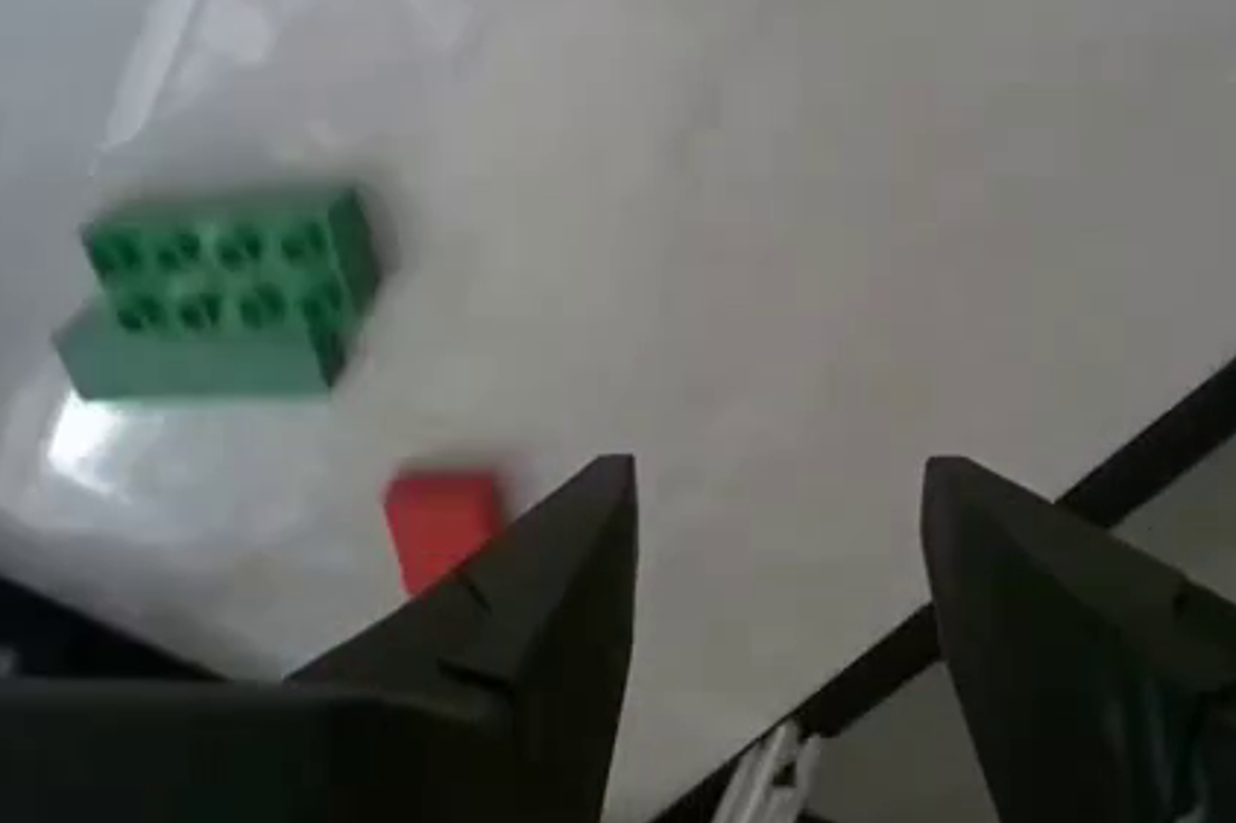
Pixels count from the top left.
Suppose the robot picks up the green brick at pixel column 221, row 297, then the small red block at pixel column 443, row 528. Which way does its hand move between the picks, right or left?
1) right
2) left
1)
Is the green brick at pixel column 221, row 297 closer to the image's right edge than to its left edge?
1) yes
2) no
2)
